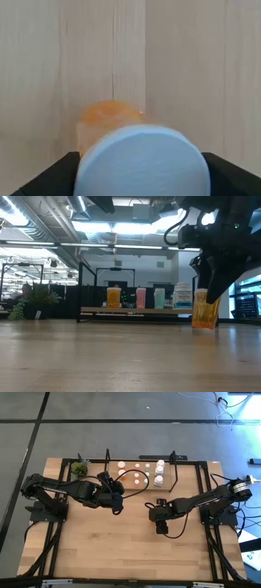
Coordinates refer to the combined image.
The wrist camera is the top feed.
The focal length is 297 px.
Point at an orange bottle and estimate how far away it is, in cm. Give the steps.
Position in the image: (137, 187)
Opposite edges: (76, 179), (209, 186)
Span in the image = √((209 - 76)² + (186 - 179)²) = 133 px
Physical span ≈ 4.0 cm
Depth = focal length × physical span / span in the image = 297 × 4.0 / 133 = 8.9 cm
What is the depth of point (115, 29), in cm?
16.2
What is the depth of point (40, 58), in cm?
15.9
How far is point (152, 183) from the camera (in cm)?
8.8
